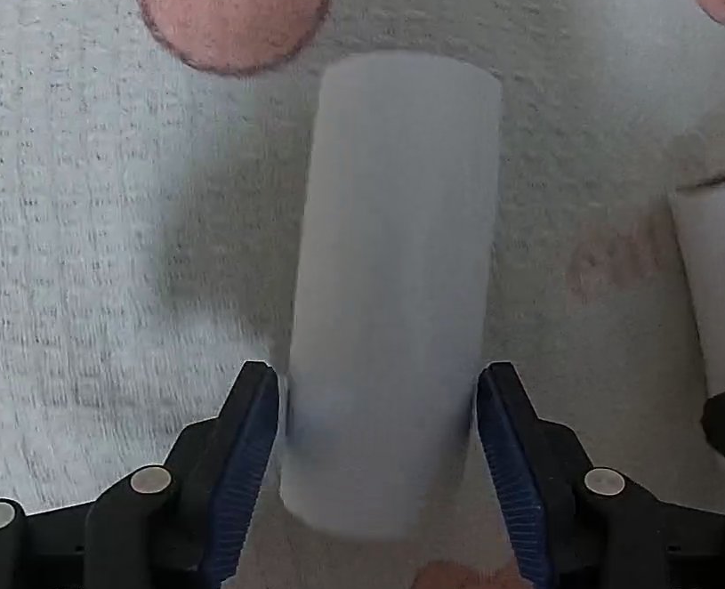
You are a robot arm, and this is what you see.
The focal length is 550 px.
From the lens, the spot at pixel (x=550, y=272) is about 15cm away.
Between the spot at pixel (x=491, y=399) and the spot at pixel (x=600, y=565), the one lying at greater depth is the spot at pixel (x=491, y=399).
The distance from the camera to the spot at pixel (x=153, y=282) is 13cm.
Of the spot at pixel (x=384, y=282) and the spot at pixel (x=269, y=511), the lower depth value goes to the spot at pixel (x=384, y=282).
